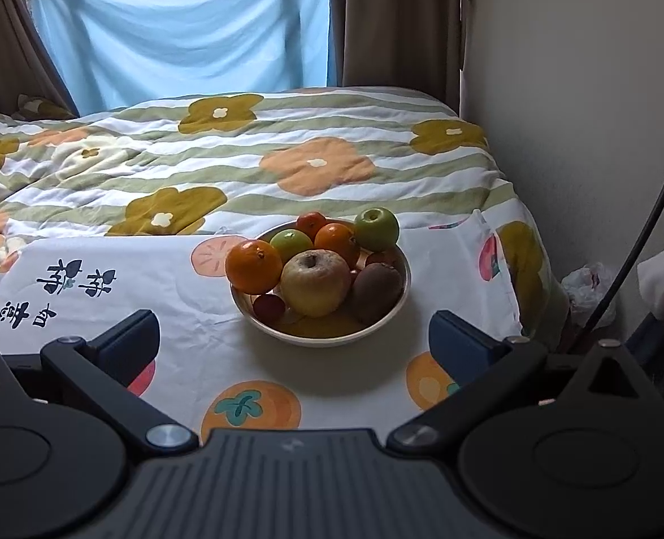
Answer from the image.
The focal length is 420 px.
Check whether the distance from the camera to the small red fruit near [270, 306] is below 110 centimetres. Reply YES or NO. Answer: YES
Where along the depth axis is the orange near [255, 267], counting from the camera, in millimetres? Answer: 431 millimetres.
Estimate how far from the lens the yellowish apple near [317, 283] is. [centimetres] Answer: Roughly 42.1 centimetres from the viewpoint.
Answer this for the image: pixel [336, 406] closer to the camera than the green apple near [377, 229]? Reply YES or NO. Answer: YES
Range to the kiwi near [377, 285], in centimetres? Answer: Maybe 43.9 centimetres.
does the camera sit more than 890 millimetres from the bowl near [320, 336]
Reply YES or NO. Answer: NO
